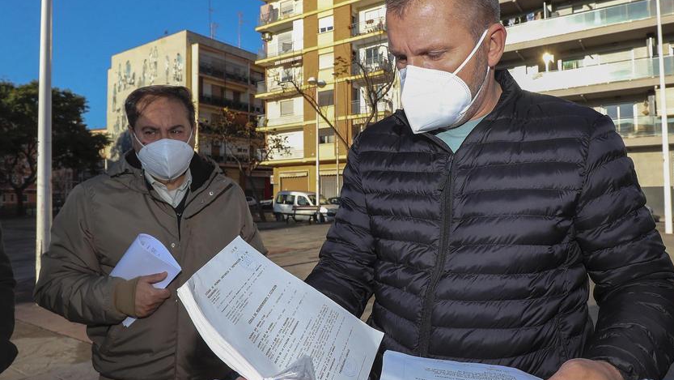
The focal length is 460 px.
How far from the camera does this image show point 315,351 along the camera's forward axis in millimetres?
1038

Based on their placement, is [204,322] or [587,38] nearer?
[204,322]

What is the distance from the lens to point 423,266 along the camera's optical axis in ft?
4.57

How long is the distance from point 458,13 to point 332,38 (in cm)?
3222

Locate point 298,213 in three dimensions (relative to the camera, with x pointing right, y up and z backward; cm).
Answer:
(-193, -122, -2485)

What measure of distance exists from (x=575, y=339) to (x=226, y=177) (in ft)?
6.15

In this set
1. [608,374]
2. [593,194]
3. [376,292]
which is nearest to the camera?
[608,374]

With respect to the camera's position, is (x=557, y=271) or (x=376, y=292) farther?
(x=376, y=292)

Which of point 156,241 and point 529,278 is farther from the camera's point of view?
point 156,241

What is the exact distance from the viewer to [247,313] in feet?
3.42

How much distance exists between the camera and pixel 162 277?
6.25ft

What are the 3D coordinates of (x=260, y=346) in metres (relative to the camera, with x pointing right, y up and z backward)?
(-0.15, -0.32, -0.97)

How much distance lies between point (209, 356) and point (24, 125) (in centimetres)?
3489

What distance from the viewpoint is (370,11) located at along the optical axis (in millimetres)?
30966

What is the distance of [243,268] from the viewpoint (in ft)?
3.82

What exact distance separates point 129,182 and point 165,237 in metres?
0.33

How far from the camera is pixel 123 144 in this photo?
3274 mm

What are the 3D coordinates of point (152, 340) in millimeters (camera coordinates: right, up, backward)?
(-778, -640, -2083)

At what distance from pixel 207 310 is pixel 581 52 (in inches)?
1029

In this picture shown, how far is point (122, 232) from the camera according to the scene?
219 cm

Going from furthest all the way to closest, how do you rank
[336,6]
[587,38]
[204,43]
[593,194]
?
[204,43] > [336,6] > [587,38] > [593,194]

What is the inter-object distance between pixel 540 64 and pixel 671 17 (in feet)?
20.0

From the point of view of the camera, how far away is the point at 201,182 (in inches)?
94.2
